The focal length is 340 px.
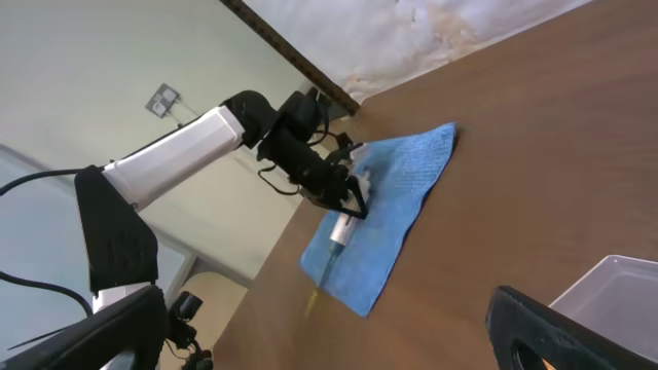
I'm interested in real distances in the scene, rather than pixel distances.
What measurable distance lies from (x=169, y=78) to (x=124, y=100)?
22.8cm

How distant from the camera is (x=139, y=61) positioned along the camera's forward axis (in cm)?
156.4

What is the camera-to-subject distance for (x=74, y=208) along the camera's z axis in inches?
51.02

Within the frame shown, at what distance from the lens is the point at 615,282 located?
0.762 ft

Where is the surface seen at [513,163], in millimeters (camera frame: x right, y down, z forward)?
(208, -27, 374)

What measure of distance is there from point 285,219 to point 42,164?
42.49 inches

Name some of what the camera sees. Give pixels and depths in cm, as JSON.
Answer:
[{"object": "pipette", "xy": [339, 231], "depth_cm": 59.1}]

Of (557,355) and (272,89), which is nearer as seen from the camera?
(557,355)

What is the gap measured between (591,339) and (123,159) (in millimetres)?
466

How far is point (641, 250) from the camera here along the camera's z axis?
9.15 inches

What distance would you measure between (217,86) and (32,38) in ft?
2.42

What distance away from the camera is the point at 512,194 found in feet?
1.16

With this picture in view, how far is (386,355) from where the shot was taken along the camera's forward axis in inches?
14.81

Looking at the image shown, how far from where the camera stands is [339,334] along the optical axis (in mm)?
467

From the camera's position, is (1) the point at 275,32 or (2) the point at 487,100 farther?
(1) the point at 275,32

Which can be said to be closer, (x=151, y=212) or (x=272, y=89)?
(x=151, y=212)

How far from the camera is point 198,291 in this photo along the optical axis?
147.8 centimetres

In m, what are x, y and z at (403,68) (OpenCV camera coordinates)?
(0.170, -0.266, 0.749)
